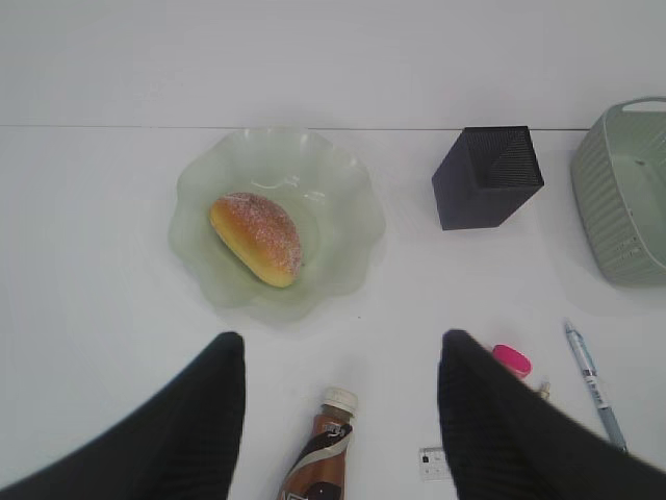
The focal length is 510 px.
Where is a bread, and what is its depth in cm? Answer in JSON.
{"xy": [253, 224], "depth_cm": 50.4}
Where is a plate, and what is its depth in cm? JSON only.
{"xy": [292, 167], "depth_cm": 58.5}
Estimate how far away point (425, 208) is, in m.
0.613
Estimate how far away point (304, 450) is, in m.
0.464
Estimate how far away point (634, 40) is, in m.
0.764
